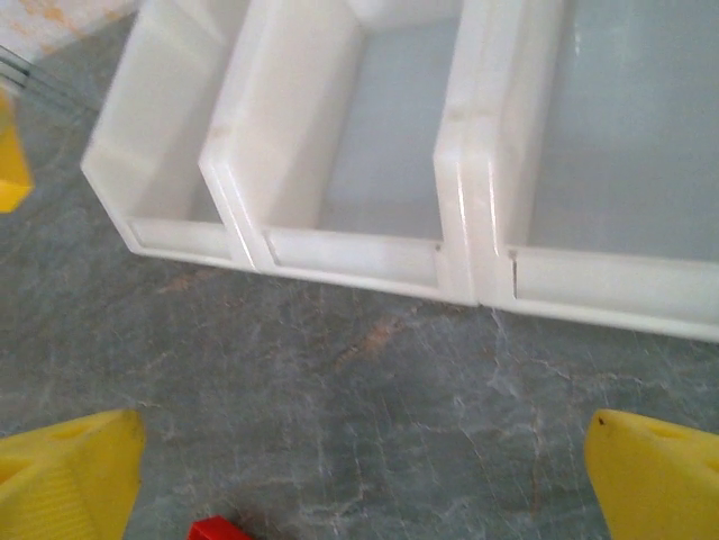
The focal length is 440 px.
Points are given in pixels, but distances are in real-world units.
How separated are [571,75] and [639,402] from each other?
153 millimetres

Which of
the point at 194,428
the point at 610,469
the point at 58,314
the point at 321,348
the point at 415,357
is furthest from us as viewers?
the point at 58,314

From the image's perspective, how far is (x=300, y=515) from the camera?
221 millimetres

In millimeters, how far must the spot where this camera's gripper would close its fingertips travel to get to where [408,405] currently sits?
123

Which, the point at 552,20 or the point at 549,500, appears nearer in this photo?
the point at 549,500

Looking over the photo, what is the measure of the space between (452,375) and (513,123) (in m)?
0.114

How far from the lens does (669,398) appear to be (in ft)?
0.538

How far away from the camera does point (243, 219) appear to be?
0.219 m

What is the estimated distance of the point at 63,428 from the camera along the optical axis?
0.082 meters

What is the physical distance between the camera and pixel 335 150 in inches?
10.70

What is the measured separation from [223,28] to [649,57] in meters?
0.268

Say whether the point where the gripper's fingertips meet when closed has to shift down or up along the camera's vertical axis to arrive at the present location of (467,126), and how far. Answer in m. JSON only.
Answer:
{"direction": "up", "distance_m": 0.081}

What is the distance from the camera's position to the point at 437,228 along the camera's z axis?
22.6cm

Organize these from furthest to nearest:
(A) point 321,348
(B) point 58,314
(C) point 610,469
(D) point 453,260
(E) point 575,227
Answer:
(B) point 58,314
(A) point 321,348
(E) point 575,227
(D) point 453,260
(C) point 610,469

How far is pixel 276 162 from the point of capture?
22.8cm

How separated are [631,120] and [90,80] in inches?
20.75

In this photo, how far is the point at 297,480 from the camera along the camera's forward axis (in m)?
0.228

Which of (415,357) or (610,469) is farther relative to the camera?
(415,357)

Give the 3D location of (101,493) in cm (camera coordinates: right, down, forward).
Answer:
(-4.8, 4.1, 7.9)

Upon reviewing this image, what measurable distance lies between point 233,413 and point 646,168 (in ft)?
0.815

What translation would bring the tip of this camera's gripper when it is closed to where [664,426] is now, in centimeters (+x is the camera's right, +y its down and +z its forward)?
(5.6, -0.5, -1.1)

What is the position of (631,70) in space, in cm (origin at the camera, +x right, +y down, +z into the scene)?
(12.4, -9.0, 20.1)

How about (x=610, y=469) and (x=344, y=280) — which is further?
(x=344, y=280)

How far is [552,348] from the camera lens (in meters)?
0.188

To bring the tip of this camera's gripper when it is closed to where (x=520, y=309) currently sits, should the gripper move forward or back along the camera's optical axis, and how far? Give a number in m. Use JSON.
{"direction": "forward", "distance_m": 0.076}

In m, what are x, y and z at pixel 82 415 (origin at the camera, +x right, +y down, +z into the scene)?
(-0.211, 0.112, 0.326)

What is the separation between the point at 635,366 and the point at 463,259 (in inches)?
3.19
